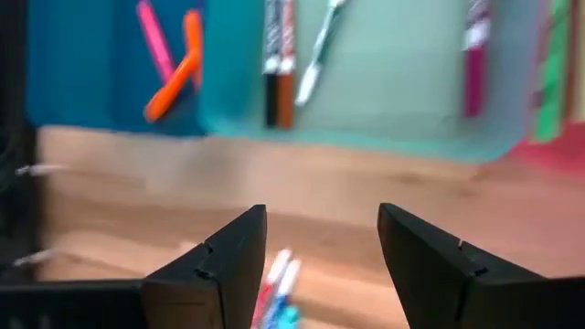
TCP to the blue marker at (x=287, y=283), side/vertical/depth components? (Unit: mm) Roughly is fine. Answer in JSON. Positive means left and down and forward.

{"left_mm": 19, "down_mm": 129, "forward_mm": 108}

